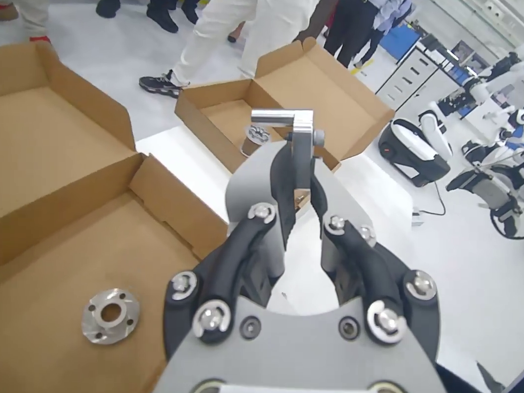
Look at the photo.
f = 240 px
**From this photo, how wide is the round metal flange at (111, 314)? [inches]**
2 in

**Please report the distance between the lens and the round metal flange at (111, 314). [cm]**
24 cm

